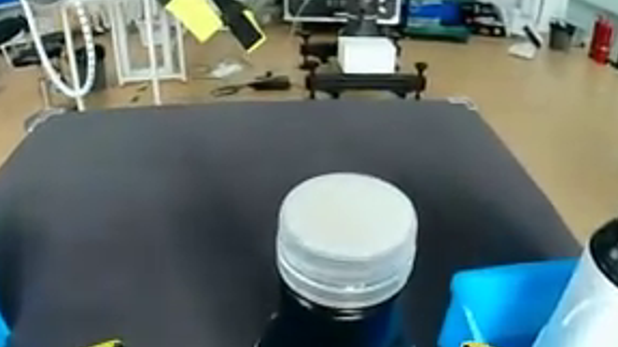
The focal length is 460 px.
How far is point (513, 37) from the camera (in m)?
3.85
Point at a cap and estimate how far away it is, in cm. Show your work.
Position in the image: (345, 231)
Edge pixels: (279, 234), (414, 248)
Size in the image = √((414 - 279)² + (248 - 234)²) = 136 px
True size ≈ 3.7 cm
Depth = focal length × true size / size in the image = 460 × 3.7 / 136 = 12.5 cm
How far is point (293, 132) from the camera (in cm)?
58.6
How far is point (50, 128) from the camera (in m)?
0.59
